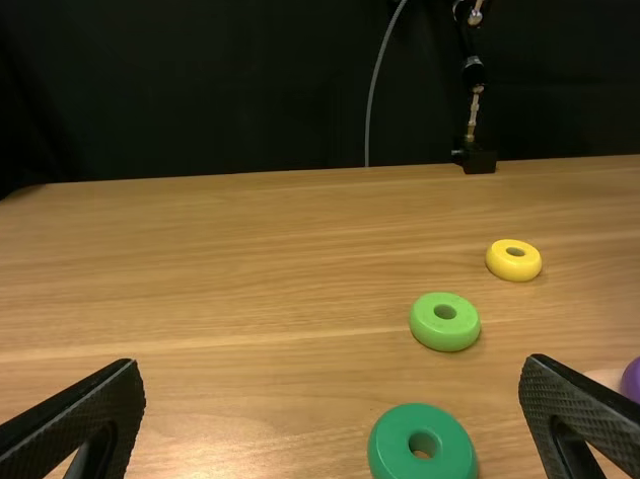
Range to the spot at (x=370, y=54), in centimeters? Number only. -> 61.4
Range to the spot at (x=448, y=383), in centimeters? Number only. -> 26.6
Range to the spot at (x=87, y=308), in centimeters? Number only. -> 34.4
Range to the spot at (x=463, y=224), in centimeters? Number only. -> 45.2
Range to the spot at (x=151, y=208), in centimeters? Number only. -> 51.3
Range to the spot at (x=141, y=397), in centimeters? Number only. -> 8.1
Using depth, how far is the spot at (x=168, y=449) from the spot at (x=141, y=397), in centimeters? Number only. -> 18.4
